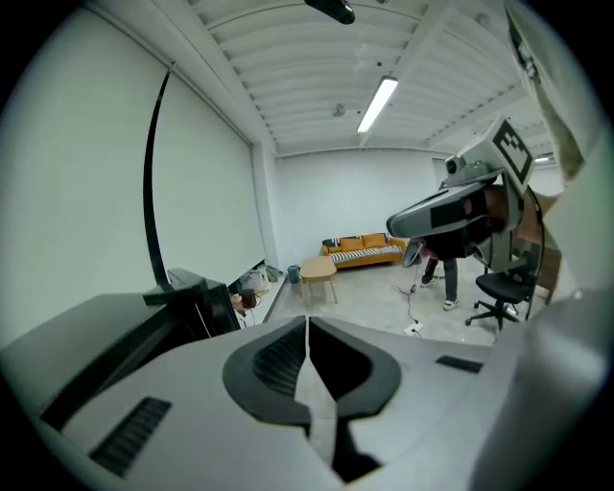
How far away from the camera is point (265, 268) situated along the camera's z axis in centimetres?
210.3

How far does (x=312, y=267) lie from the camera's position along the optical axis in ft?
7.329

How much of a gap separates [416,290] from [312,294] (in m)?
1.627

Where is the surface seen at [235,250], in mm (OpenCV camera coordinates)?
(-837, 72, 1580)

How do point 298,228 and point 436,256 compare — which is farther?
point 298,228

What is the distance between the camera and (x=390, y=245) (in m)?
3.020

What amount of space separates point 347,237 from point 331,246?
1.558 feet

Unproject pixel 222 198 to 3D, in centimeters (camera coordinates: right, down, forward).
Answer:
(-93.2, -50.8, 140.9)

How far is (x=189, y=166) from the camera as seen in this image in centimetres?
92.5

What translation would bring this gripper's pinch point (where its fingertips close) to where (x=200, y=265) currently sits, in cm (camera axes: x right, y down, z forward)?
(-87.6, 11.4, 91.1)

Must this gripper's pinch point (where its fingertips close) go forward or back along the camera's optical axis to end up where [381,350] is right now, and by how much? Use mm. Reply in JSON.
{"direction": "back", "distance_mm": 54}

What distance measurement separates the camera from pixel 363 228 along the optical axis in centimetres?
339.1

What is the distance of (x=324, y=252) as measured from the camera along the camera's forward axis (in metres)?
3.207

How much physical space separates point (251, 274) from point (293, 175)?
2564mm

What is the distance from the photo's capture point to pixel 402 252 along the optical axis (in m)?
2.769

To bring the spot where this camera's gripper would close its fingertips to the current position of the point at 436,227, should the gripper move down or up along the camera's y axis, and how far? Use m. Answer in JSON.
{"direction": "up", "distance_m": 0.070}

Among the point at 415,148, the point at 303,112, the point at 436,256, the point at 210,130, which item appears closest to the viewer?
the point at 436,256

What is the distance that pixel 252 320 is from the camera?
1.295m

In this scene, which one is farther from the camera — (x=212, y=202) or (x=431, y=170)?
(x=431, y=170)

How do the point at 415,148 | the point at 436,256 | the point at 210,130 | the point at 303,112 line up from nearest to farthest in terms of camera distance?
the point at 436,256 → the point at 210,130 → the point at 303,112 → the point at 415,148

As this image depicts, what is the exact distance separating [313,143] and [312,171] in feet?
2.220

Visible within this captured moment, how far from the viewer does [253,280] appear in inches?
64.38

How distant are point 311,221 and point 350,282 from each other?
5.444 feet

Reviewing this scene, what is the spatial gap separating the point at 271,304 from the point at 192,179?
68.11 inches

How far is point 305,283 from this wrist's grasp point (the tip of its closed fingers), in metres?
1.885

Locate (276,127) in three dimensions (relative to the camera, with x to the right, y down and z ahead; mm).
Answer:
(-586, -2228, 2275)

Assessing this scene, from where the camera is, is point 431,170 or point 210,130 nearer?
point 210,130
